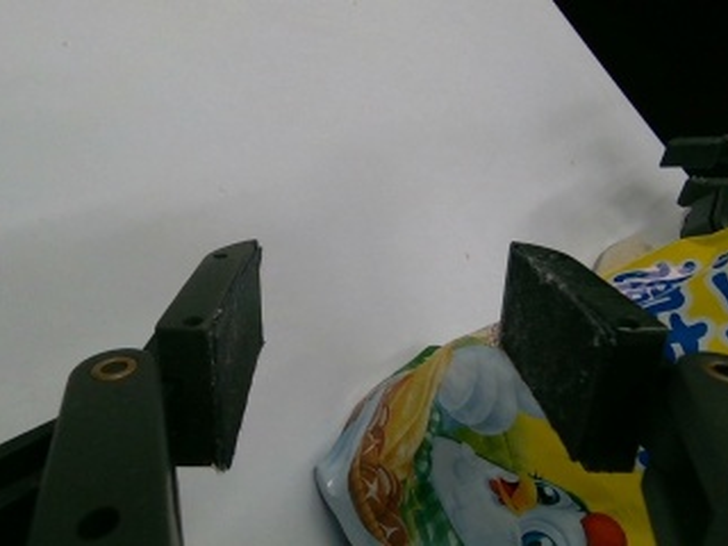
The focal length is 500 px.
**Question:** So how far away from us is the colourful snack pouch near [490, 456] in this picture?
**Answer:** 13.8 cm

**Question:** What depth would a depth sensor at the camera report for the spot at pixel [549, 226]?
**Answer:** 35.8 cm

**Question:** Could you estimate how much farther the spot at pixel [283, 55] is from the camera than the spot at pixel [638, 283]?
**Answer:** 14.9 cm

